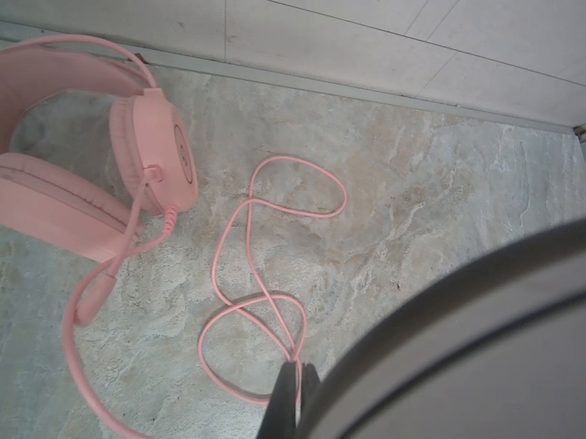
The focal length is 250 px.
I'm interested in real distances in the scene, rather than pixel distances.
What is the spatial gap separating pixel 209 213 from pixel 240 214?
0.116 ft

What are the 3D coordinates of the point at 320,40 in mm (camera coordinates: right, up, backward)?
(38, 228, -349)

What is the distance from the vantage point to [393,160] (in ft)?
1.26

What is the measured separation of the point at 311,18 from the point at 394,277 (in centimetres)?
33.4

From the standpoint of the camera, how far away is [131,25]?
316mm

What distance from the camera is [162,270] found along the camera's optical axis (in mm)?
265

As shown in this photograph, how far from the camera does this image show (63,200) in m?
0.17

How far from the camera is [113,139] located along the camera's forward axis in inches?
7.76

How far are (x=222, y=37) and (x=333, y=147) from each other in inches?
7.85

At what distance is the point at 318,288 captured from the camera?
30.5 cm

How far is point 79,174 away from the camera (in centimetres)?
26.8

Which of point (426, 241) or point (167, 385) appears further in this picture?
point (426, 241)

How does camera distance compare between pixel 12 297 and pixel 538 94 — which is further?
pixel 538 94

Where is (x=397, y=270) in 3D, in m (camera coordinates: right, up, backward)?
(0.148, -0.069, -0.342)

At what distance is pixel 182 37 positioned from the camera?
1.092 feet

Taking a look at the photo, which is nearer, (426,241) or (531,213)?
(426,241)

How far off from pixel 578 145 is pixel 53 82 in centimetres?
90.4

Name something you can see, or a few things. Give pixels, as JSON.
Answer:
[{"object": "pink headphones", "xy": [70, 171]}]
